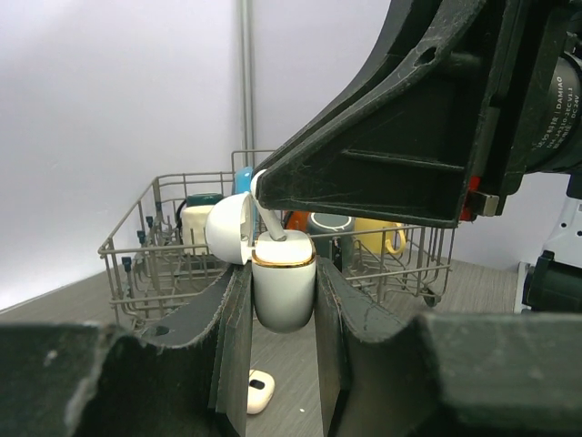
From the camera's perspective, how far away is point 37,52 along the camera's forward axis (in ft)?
1.928

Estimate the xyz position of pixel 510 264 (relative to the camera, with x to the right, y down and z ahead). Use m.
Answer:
(0.466, 0.093, 0.754)

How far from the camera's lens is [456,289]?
0.653 meters

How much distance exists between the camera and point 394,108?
13.4cm

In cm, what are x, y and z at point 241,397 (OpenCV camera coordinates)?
(-1.4, 4.9, 9.9)

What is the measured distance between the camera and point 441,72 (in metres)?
0.128

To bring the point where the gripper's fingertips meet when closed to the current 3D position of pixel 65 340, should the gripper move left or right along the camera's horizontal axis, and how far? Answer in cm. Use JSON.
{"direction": "left", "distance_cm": 1.8}

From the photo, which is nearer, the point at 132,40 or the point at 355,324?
the point at 355,324

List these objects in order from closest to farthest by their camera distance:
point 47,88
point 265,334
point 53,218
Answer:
1. point 265,334
2. point 47,88
3. point 53,218

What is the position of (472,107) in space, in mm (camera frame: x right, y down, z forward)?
(67, -42, 131)

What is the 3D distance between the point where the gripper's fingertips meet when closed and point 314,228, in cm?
46.1

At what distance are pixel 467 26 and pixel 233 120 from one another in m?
0.924

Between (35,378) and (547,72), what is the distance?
0.163m

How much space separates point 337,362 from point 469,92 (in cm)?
11.3

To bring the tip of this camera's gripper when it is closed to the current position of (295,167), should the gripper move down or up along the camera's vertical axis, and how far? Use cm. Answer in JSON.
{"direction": "up", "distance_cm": 3.8}

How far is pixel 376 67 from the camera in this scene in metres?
0.155

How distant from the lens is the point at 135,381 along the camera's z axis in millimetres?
39

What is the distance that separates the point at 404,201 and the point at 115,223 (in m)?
0.748

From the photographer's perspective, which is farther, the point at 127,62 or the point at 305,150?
the point at 127,62

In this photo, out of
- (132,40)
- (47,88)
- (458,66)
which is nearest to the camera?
(458,66)

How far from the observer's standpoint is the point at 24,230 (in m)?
0.622

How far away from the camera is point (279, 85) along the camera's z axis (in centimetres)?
93.8

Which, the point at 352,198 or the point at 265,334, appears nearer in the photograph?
the point at 352,198

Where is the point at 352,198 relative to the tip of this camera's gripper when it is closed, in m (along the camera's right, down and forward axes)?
(0.027, -0.027, -0.006)

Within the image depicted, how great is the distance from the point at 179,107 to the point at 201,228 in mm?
345

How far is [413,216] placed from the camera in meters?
0.144
